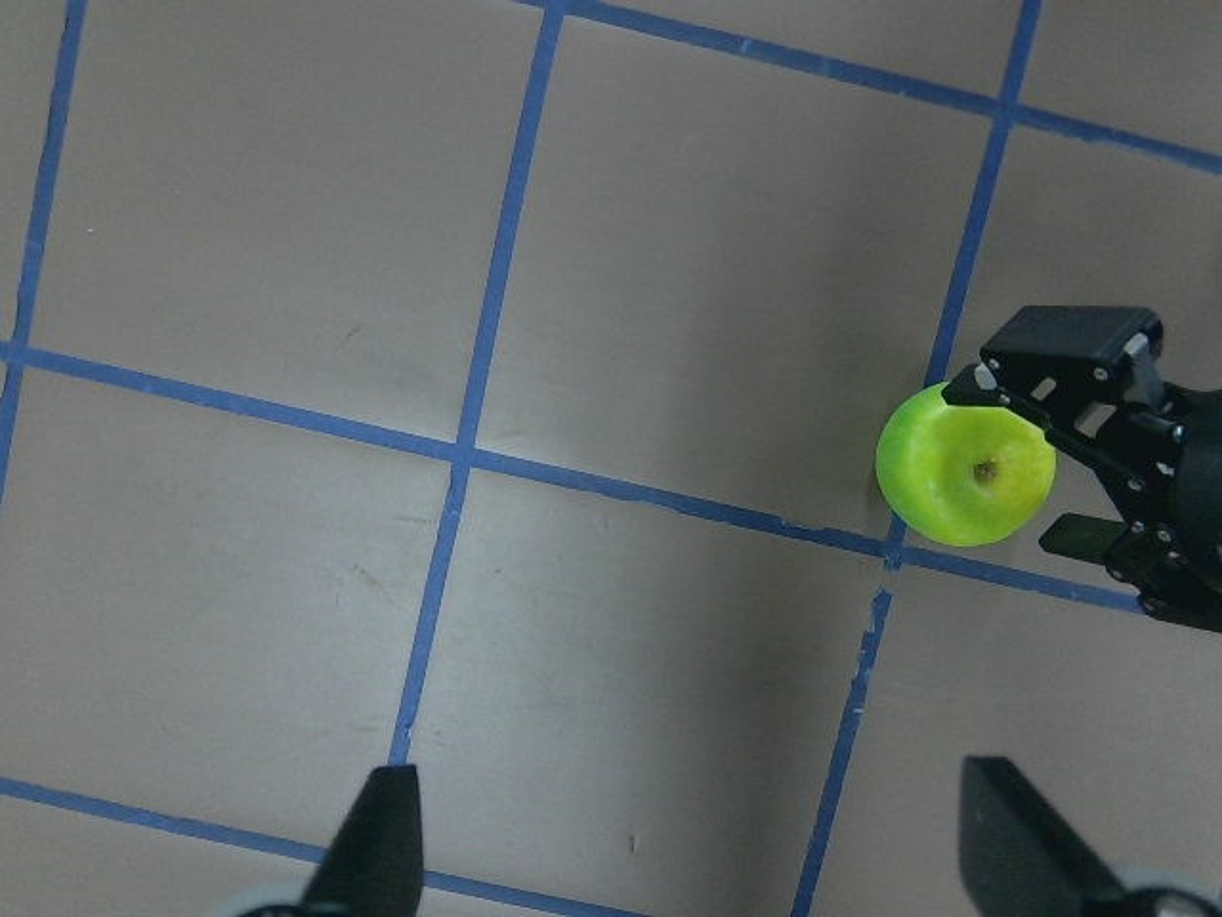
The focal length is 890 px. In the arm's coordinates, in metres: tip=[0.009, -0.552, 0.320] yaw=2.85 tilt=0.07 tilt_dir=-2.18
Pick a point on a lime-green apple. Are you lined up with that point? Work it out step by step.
Lime-green apple: pixel (965, 472)
Where the gripper would land: (631, 541)
Error right in the image ~ 0.154 m
Error up in the image ~ 0.038 m
Image right, in the arm's axes = (cos(yaw), sin(yaw)) = (cos(2.85), sin(2.85)) = (-0.958, 0.287)
Image up, in the arm's axes = (-sin(yaw), cos(yaw)) = (-0.287, -0.958)
Move = error right * image right + error up * image up = 0.154 * (-0.958, 0.287) + 0.038 * (-0.287, -0.958) = (-0.158, 0.008) m
Goal = tip + move = (0.009, -0.552) + (-0.158, 0.008) = (-0.149, -0.544) m
Length of the move = sqrt((-0.158)**2 + 0.008**2) = 0.158 m
Lined up (within 0.02 m)? 0.158 >= 0.02, so no
